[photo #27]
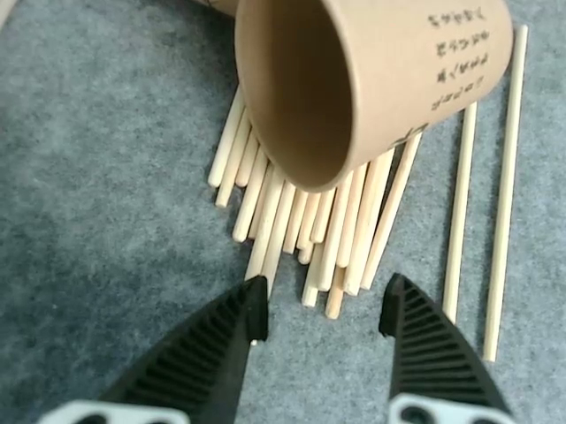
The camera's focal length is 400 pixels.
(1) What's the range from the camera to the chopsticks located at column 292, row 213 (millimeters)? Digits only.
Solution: 167
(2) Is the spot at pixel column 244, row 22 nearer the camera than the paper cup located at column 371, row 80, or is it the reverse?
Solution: paper cup located at column 371, row 80
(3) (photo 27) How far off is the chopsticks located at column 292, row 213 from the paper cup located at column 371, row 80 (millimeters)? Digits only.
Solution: 70
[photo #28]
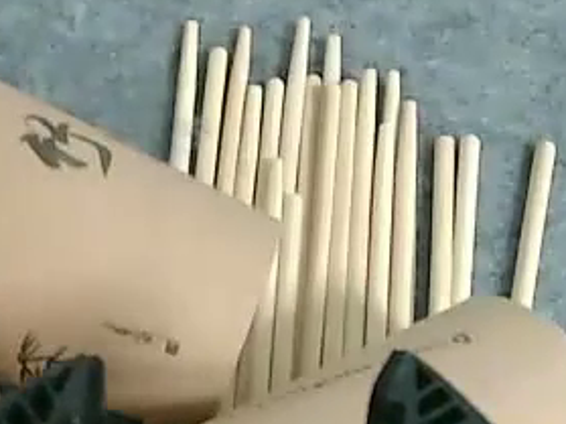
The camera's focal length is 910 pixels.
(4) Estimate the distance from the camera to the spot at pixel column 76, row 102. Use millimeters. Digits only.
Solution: 287
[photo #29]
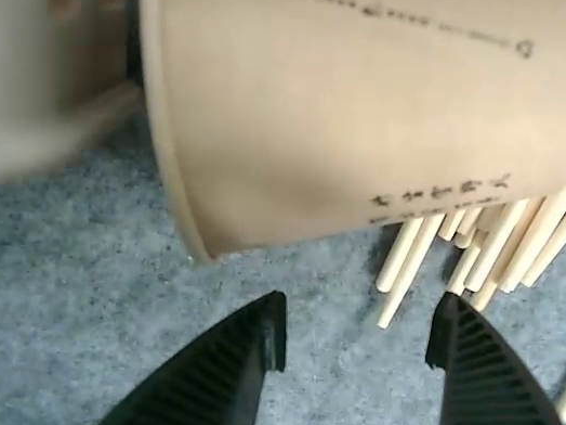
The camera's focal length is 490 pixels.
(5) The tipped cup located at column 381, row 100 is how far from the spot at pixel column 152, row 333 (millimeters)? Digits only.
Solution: 126
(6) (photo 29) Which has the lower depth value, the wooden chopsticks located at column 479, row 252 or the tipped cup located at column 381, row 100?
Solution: tipped cup
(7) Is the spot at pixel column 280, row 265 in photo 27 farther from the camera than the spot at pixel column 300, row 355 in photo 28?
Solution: No.
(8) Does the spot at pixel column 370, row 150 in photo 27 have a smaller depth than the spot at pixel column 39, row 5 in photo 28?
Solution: Yes.
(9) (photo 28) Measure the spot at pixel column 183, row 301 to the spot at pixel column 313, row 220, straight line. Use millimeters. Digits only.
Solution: 95
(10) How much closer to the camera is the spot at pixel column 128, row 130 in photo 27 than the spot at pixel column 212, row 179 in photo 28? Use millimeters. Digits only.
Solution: 113
